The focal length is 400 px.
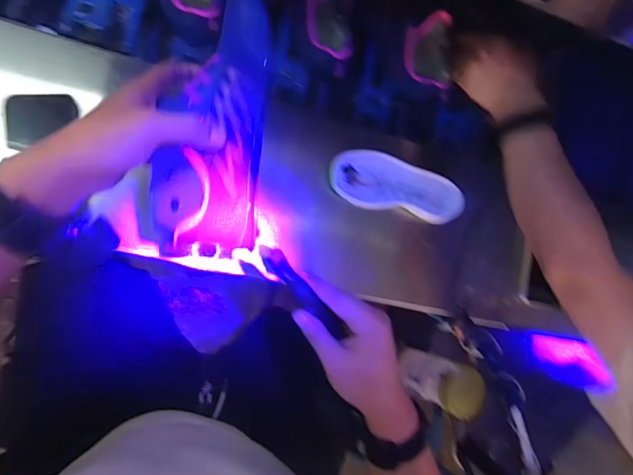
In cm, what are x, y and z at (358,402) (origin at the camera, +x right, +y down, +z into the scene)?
(3.8, 15.7, 40.0)

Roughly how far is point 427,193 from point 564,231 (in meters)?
0.18

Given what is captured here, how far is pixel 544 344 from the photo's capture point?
967mm

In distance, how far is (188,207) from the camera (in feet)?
1.06

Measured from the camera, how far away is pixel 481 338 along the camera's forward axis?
595 millimetres

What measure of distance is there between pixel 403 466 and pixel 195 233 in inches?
11.74

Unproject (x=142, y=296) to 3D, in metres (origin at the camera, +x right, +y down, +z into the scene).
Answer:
(-0.305, 0.102, 0.687)

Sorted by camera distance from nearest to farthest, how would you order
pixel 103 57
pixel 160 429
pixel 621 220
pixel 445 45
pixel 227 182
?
1. pixel 227 182
2. pixel 160 429
3. pixel 103 57
4. pixel 445 45
5. pixel 621 220

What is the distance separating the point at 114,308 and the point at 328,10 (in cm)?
57.1

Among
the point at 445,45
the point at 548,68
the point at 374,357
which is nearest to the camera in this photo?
the point at 374,357

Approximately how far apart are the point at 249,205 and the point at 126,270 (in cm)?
45.1

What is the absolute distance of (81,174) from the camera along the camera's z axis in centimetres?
29.0

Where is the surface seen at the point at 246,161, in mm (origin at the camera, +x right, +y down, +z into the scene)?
(-59, -64, 329)

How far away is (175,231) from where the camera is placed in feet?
1.06

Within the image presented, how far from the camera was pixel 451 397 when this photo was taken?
0.66 metres

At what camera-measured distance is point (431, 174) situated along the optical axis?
2.020 ft

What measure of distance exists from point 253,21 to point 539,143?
14.63 inches

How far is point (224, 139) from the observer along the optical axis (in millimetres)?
320

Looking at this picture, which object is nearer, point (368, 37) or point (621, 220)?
point (368, 37)

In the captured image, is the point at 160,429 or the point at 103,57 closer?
the point at 160,429

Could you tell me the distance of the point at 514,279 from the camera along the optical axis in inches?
26.27

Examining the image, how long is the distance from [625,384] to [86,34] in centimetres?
77.7

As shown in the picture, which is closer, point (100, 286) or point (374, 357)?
point (374, 357)
